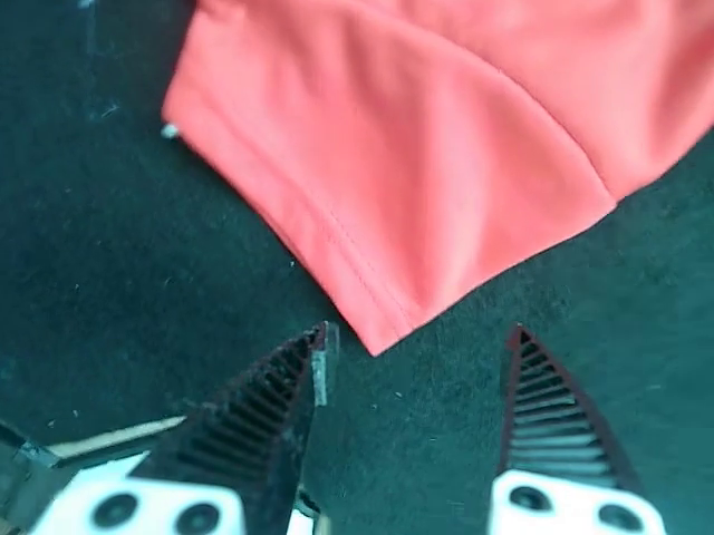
Guess how far the spot at pixel column 445, row 508 is from the lens.
=> Around 21.9 cm.
Say the depth of the spot at pixel column 138, row 154.
=> Around 16.7 cm.
i need the depth for the spot at pixel column 401, row 275
=> Around 17.8 cm.
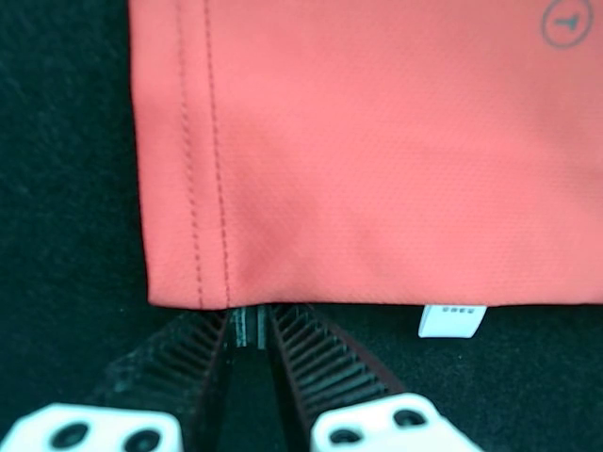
Guess how far the spot at pixel column 109, row 329 is from the lens.
=> Around 11.7 cm.
Say the depth of the spot at pixel column 456, row 189.
=> Around 11.0 cm.
i need the depth for the spot at pixel column 551, row 414
=> Around 12.9 cm.
